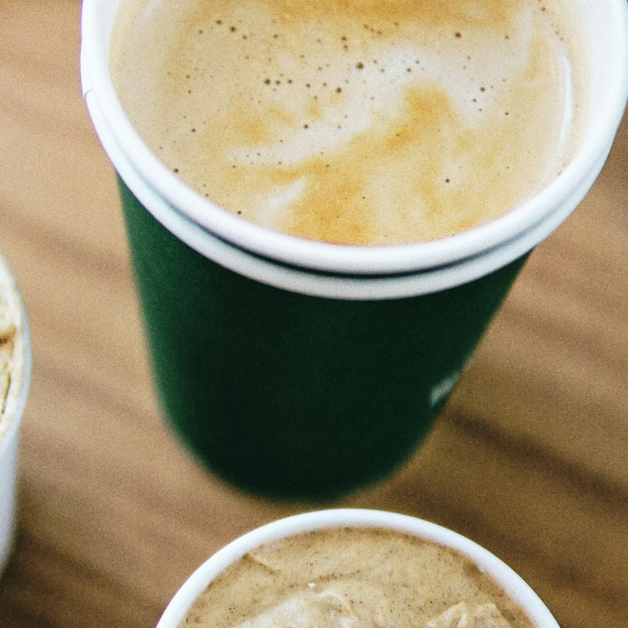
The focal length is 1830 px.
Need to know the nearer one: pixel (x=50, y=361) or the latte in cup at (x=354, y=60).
the latte in cup at (x=354, y=60)

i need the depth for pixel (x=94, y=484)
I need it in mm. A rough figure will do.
377 millimeters

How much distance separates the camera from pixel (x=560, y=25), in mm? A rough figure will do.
331 millimeters

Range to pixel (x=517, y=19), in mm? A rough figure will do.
336 millimeters

